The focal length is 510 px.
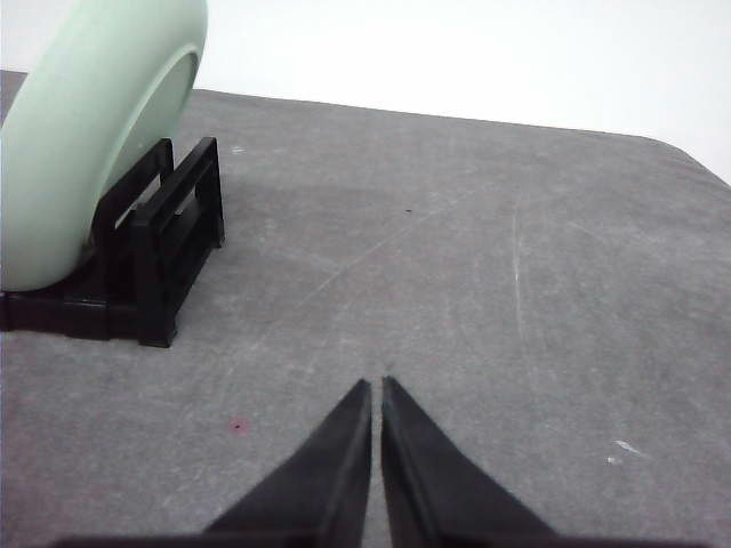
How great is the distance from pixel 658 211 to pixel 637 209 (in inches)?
0.85

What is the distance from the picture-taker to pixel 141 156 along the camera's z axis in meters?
0.303

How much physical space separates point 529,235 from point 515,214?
1.53 inches

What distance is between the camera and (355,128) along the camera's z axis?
0.622 m

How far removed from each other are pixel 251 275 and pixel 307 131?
29.6 centimetres

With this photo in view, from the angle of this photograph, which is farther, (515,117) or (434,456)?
(515,117)

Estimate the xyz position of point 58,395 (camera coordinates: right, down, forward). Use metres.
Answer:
(-0.153, 0.060, 0.251)

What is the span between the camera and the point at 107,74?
0.208m

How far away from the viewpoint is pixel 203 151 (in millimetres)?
326

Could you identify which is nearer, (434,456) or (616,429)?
(434,456)

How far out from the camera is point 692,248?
0.450 metres

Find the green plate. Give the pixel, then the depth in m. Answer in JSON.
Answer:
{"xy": [96, 137], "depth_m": 0.212}

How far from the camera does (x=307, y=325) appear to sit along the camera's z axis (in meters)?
0.313

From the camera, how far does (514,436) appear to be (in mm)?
259

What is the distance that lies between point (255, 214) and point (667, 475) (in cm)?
32.8

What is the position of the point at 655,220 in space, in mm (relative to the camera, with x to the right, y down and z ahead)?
(264, -49, 491)

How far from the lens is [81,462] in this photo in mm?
222

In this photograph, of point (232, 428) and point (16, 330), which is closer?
point (232, 428)
